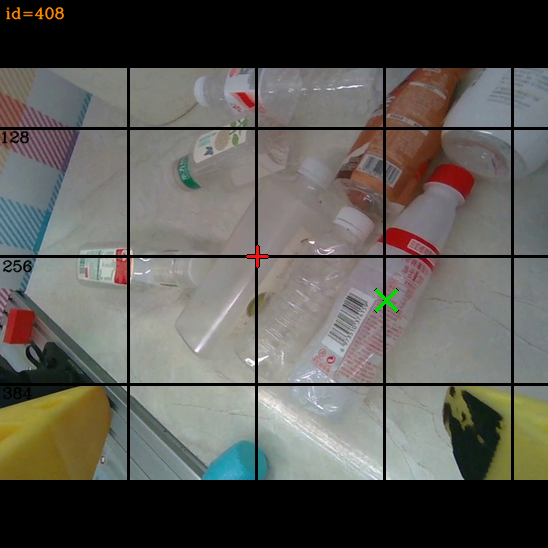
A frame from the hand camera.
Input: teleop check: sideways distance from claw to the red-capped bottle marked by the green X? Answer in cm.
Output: right: 7.6
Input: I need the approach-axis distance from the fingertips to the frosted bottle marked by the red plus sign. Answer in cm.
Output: 20.0
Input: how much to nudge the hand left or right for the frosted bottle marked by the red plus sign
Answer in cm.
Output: left: 1.3
